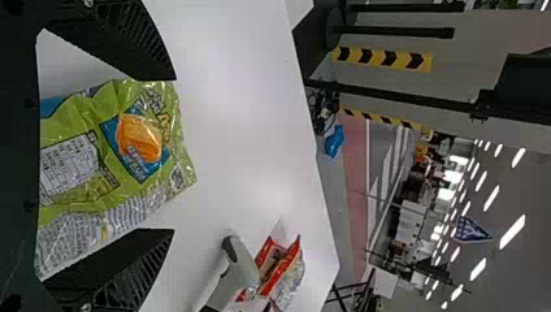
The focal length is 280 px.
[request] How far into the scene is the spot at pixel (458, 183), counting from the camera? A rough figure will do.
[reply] About 10.11 metres.
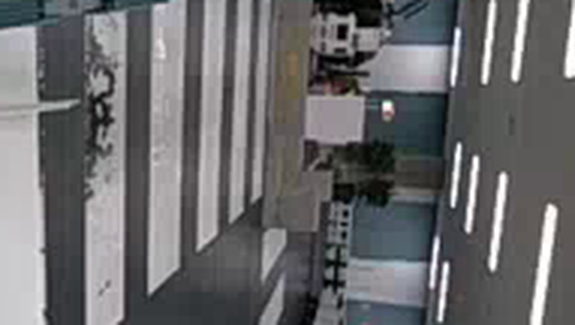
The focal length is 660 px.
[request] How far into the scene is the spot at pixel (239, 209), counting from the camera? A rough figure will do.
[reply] About 5.44 metres.
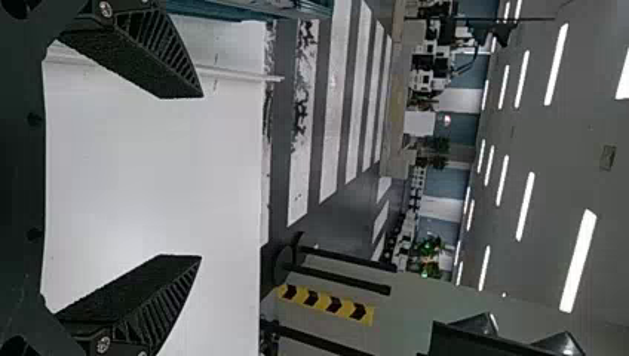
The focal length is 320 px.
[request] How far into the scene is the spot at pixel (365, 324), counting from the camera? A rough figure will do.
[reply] About 2.39 metres.
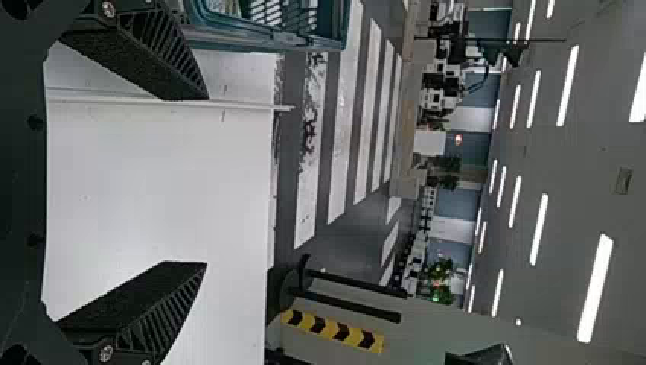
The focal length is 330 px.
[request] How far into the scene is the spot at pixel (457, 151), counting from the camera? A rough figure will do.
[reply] About 13.23 metres.
